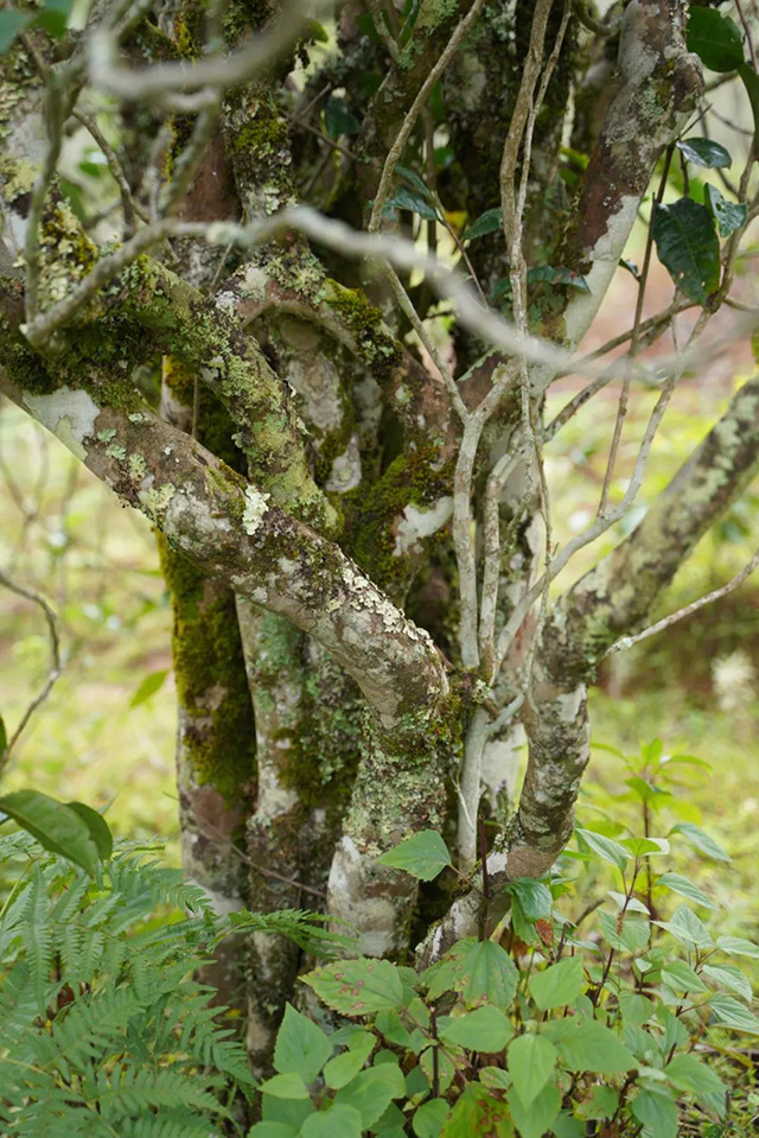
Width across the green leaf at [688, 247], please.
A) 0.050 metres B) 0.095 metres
A)
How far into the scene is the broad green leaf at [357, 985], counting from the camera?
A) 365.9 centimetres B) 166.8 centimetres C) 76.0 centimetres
C)
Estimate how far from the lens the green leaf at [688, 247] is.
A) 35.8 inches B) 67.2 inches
A)
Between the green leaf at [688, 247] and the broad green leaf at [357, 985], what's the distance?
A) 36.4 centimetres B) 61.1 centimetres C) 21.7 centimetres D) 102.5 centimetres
B)
